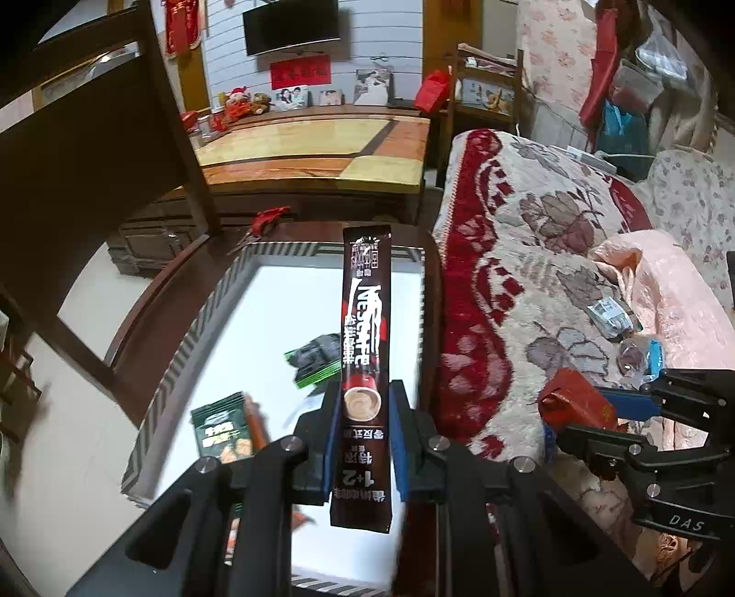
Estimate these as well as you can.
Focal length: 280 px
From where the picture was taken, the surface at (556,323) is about 29 centimetres away.
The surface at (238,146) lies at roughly 81 centimetres from the camera.
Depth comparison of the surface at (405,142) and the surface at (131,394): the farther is the surface at (405,142).
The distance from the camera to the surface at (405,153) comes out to 62 centimetres.
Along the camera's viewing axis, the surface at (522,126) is 105 centimetres out.
